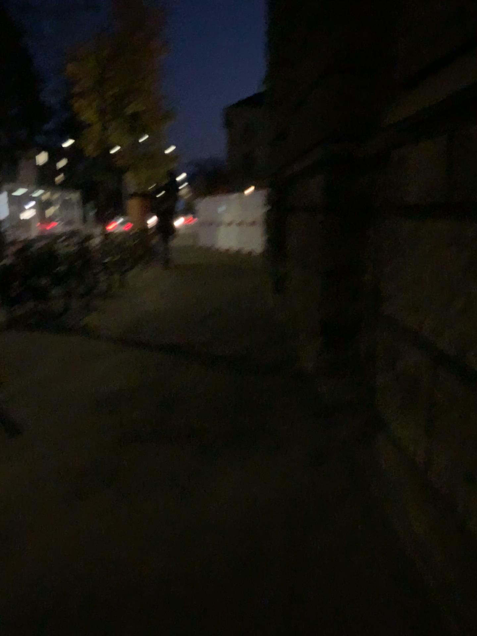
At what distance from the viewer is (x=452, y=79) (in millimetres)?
1849

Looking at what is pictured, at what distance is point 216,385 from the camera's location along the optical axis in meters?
4.14

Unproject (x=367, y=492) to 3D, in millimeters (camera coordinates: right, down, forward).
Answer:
(617, 857, 2523)

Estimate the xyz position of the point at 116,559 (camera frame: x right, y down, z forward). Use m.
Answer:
(-0.47, 0.97, 2.09)

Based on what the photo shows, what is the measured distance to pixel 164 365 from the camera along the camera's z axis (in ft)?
15.4

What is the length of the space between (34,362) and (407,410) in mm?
3677

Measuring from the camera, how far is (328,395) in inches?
148

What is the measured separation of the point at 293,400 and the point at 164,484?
1.35m

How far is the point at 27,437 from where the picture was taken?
3248 millimetres

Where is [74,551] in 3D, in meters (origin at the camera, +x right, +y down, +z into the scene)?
(-0.66, 0.97, 2.14)

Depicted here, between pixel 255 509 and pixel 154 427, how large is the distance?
1.13 meters

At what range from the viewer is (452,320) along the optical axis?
1.85 meters

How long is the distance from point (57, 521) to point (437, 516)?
5.23 ft

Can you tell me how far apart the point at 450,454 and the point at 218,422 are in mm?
1781

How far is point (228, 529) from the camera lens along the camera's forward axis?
2271 millimetres

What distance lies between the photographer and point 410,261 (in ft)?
7.34

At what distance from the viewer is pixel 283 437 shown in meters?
3.17
